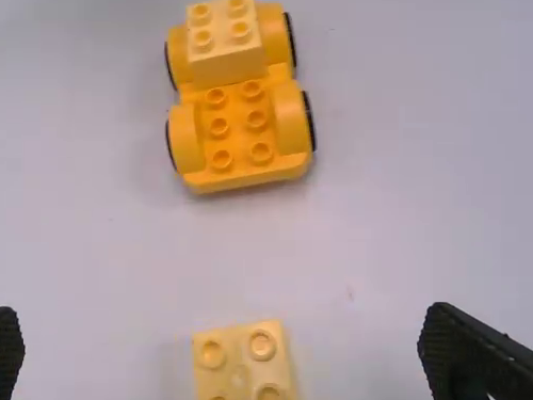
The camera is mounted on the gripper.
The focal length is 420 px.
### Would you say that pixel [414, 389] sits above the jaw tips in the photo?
no

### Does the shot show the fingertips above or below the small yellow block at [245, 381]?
above

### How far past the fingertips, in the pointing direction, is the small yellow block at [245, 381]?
0.021 meters

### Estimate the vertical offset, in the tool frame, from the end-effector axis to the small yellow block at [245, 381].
down 0.045 meters

